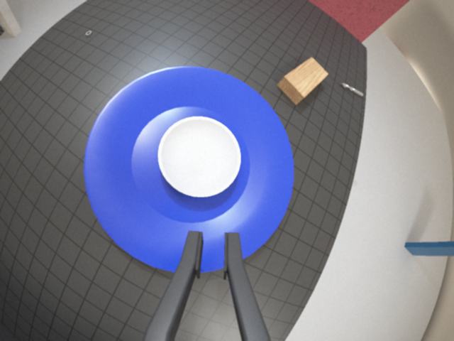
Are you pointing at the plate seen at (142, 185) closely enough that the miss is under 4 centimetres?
No

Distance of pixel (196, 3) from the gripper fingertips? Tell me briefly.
It's 39.9 centimetres.

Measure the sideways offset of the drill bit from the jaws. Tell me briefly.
26.7 centimetres right or so.

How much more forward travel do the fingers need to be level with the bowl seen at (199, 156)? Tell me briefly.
The bowl seen at (199, 156) is 10.0 centimetres ahead.

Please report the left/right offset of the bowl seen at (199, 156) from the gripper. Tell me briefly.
It comes to 2.1 centimetres left.

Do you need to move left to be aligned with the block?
No

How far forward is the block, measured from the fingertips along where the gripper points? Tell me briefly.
Close to 20.7 centimetres.

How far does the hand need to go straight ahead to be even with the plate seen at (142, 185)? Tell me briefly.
6.6 centimetres or so.

